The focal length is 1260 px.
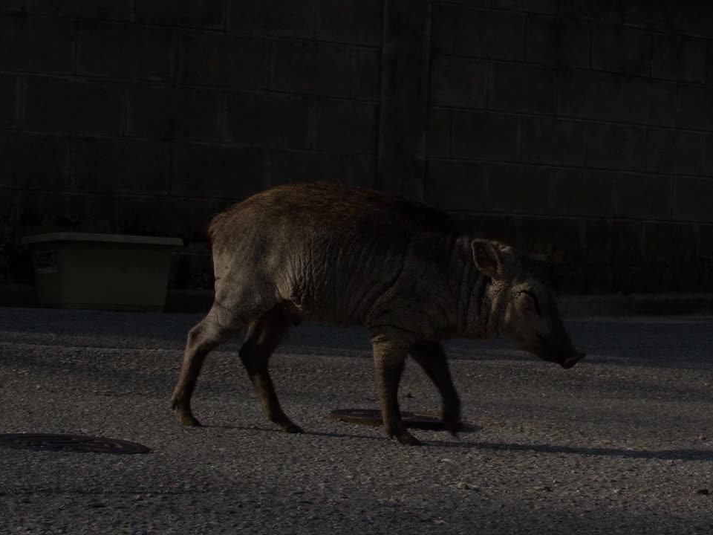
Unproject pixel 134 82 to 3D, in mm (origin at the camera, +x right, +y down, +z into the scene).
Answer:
(-1847, -1534, 10534)

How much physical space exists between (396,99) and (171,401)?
5.68 metres

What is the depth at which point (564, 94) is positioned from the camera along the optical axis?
469 inches

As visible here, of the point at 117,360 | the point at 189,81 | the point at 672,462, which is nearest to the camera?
the point at 672,462

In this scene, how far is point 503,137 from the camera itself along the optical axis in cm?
1168

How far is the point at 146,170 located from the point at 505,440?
561cm

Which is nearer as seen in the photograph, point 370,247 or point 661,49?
point 370,247

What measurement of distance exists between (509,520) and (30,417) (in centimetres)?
274

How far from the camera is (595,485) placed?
4.76 metres

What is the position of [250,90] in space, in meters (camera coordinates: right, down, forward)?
(-0.91, -1.52, 10.82)

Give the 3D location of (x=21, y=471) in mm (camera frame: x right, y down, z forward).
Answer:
(-1182, 721, 4494)

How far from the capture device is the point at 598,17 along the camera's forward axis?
39.4ft

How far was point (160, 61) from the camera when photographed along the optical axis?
10582 mm

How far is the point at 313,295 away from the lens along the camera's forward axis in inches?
221

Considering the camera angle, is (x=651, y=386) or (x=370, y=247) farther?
(x=651, y=386)

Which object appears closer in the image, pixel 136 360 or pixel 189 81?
pixel 136 360

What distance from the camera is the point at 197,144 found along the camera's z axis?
10713 mm

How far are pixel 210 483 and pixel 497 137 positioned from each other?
7.70 metres

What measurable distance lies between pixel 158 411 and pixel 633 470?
7.89ft

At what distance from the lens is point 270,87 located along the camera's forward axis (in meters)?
10.9

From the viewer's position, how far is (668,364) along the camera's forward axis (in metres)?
8.47

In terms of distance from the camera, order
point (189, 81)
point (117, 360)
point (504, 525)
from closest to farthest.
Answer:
point (504, 525) < point (117, 360) < point (189, 81)

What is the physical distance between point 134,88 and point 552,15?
158 inches
